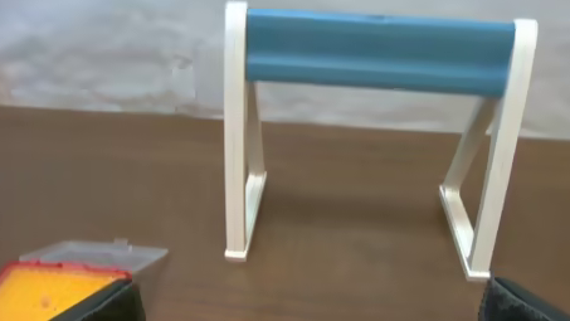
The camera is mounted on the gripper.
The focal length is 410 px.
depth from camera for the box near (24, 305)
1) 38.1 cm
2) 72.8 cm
1
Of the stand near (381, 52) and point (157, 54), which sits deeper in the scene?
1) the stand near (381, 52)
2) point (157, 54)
2
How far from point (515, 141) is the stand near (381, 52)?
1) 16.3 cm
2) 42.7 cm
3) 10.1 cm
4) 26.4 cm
1
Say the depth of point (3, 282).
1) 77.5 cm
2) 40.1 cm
2
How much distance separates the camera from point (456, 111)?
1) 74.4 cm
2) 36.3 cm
1
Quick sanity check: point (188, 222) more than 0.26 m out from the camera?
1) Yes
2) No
1
